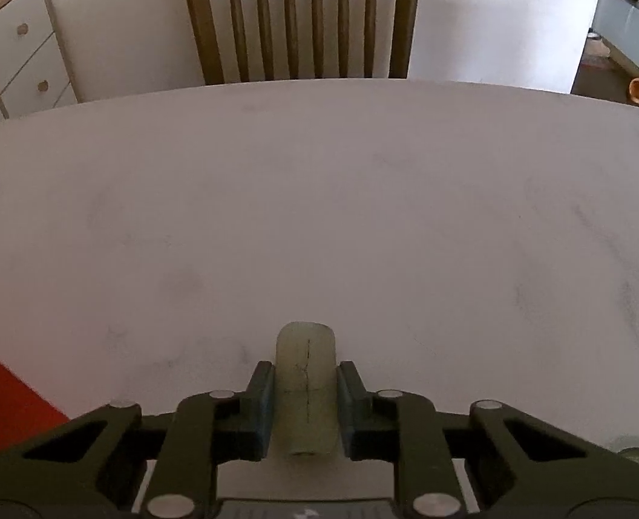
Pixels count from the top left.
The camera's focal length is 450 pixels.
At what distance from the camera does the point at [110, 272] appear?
20.7 cm.
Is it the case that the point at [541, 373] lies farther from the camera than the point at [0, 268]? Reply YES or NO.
NO.
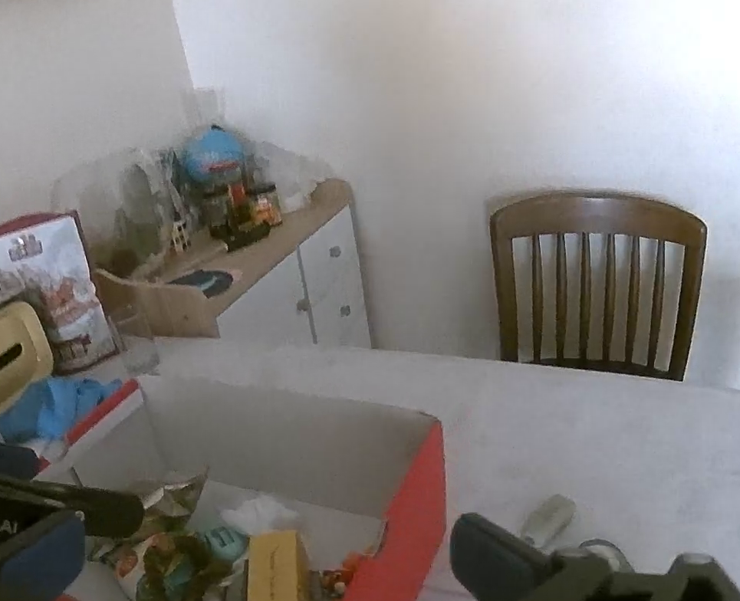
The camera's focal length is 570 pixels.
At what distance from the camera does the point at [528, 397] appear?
55.5 cm.
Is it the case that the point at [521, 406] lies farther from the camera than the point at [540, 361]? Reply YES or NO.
NO.
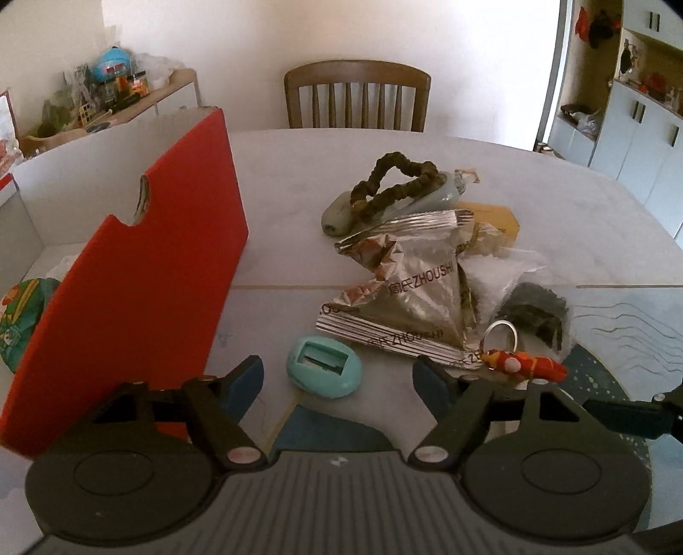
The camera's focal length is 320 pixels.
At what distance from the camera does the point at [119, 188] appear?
21.4 cm.
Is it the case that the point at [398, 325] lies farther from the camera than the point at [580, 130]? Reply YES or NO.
NO.
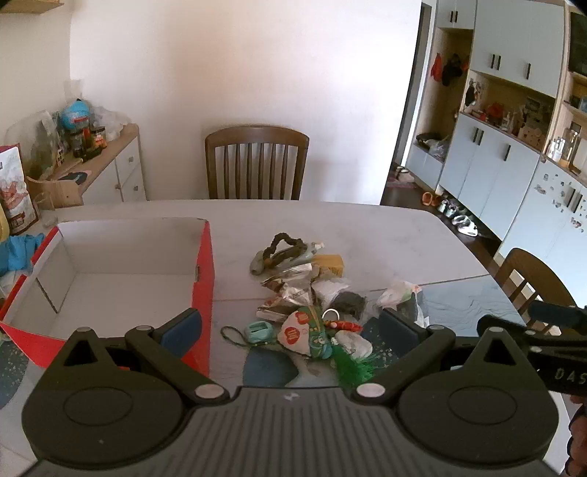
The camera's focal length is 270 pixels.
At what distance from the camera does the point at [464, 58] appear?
201.9 cm.
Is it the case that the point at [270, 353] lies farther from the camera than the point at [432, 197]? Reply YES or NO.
NO.
